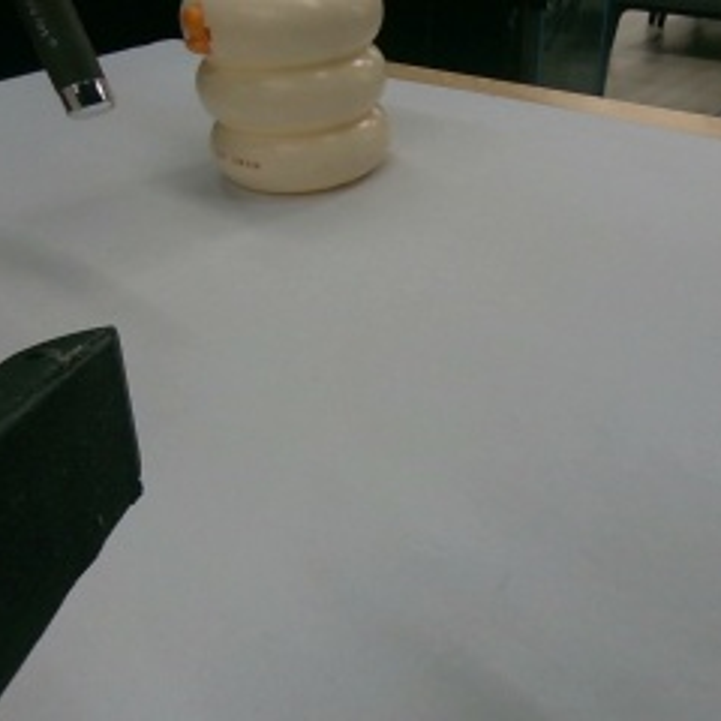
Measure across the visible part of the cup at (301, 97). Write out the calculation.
Actual span ≈ 9.1 cm
Edge pixels: (202, 97), (380, 97)
Apparent span = 380 − 202 = 178 px
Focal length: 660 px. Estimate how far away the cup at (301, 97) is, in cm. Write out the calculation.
Depth = focal length × actual span / apparent span = 660 × 9.1 / 178 = 33.7 cm
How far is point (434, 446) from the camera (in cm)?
20.5
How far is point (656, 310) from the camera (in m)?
0.256
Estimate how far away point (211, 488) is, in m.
0.195
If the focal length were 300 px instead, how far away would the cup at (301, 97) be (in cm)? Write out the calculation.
Depth = focal length × actual span / apparent span = 300 × 9.1 / 178 = 15.3 cm
